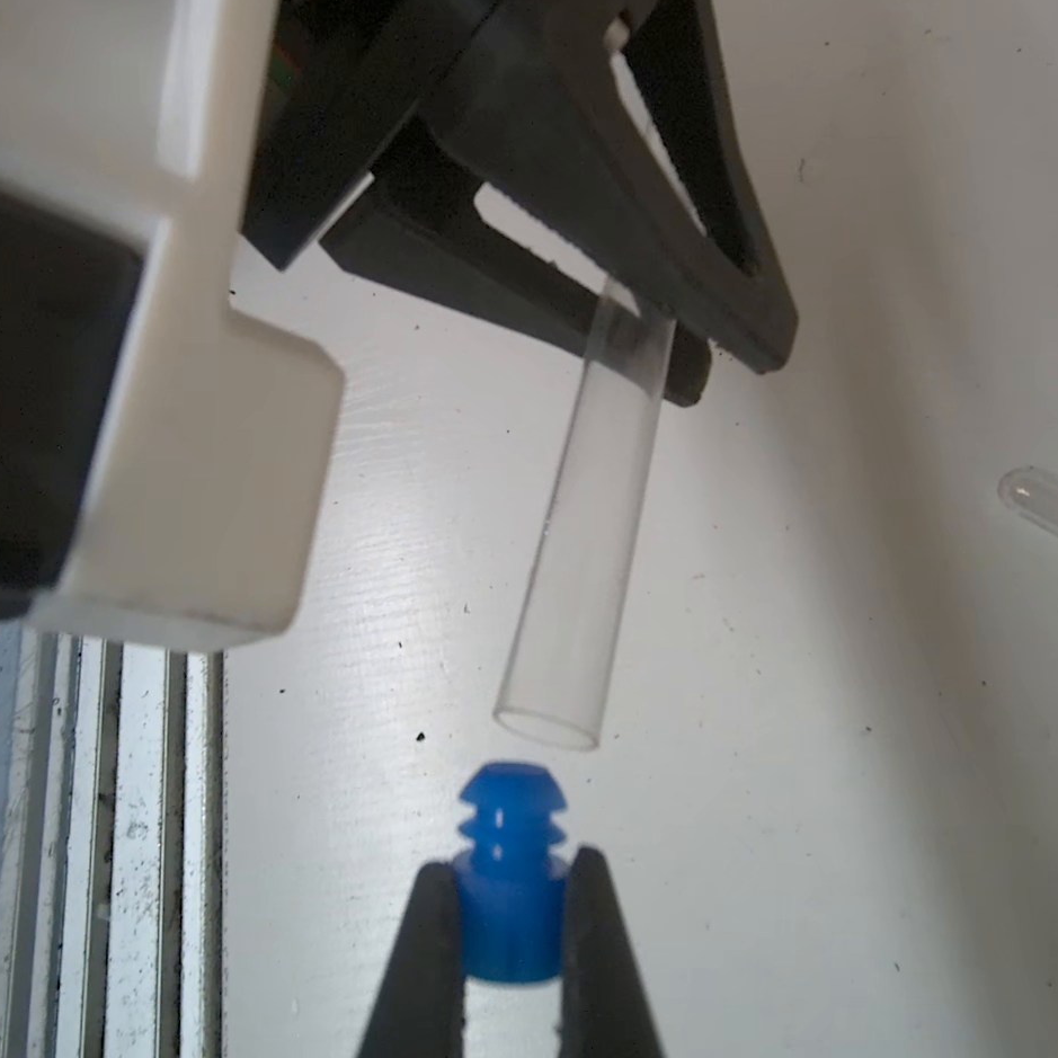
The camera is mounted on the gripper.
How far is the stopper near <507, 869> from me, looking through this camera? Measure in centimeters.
Approximately 8.9cm.
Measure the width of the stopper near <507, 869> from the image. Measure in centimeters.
I'd say 1.3cm.
